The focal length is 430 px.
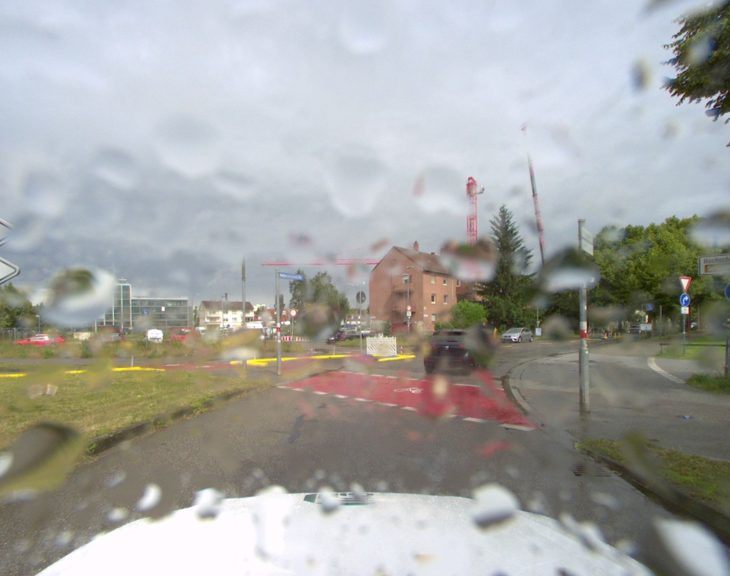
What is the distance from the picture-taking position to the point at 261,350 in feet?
91.4

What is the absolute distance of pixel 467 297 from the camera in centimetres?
6873

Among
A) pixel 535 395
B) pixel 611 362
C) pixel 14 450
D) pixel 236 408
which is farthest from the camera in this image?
pixel 611 362

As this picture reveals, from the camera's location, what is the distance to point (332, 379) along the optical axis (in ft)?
42.9

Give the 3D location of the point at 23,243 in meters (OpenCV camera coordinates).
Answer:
(-4.57, -0.59, 5.45)

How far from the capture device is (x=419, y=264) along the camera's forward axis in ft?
196

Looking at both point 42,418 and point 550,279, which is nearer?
point 42,418

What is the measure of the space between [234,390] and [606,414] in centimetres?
742

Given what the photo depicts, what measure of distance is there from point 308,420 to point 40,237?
4.67 m

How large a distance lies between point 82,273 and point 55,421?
2.25 m

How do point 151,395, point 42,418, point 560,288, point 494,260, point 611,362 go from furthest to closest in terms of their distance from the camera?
point 560,288, point 494,260, point 611,362, point 151,395, point 42,418

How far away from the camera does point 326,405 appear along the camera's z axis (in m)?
8.33

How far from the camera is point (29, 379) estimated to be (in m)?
11.3

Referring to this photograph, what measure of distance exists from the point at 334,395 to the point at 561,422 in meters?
4.70

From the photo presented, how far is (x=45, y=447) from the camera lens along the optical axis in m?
4.54

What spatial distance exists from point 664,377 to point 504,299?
50773 mm

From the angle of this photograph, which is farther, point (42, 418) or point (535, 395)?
point (535, 395)

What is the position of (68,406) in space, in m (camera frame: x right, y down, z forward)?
(-5.38, 2.10, 7.17)

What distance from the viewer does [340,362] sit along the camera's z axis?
17794 millimetres

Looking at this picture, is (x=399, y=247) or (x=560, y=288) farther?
(x=560, y=288)

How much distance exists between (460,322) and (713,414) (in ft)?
170

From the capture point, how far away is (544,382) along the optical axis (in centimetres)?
1231

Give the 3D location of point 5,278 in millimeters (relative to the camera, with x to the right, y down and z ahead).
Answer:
(-4758, -123, 5332)
